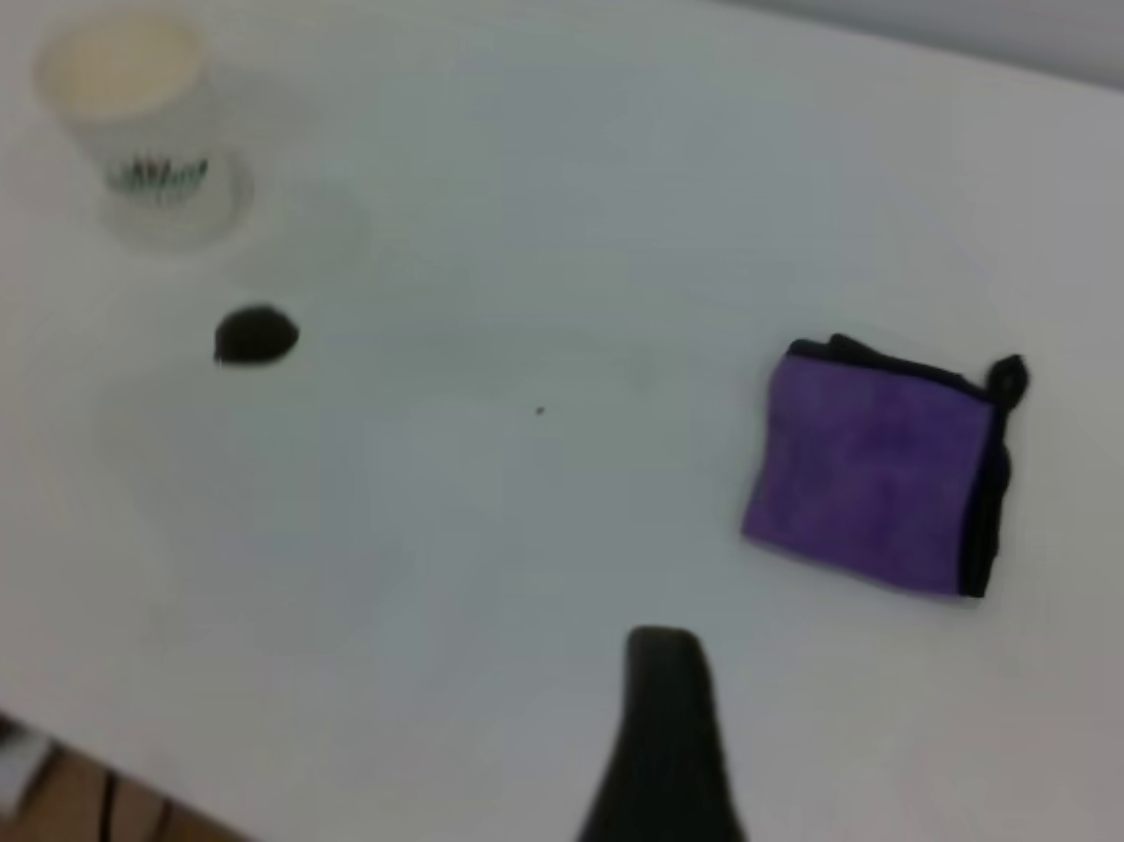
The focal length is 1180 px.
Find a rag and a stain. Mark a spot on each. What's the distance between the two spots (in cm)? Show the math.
Rag: pixel (876, 470), depth ≈ 55.7 cm
Stain: pixel (255, 336), depth ≈ 64.4 cm
Difference in the image plane ≈ 31.6 cm
Depth difference = 64.4 - 55.7 = 8.7 cm
Straight-line distance = √(difference in the image plane² + depth difference²) = √(31.6² + 8.7²) = 32.8 cm
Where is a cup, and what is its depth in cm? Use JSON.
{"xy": [140, 123], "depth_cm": 59.2}
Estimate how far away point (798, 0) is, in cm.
76.1
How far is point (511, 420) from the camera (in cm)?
60.2
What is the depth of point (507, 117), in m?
0.723
